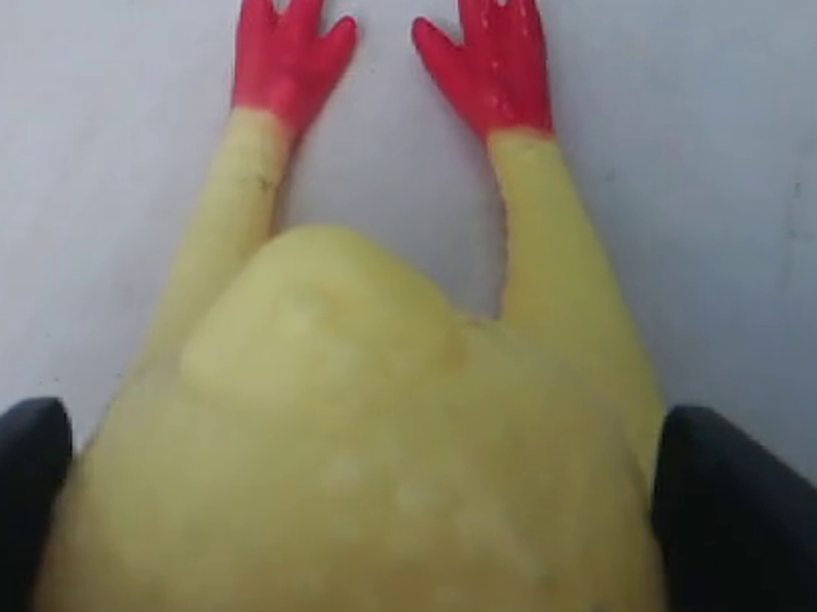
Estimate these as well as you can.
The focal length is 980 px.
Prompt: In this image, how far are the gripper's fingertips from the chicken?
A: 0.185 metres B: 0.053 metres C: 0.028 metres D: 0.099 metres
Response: C

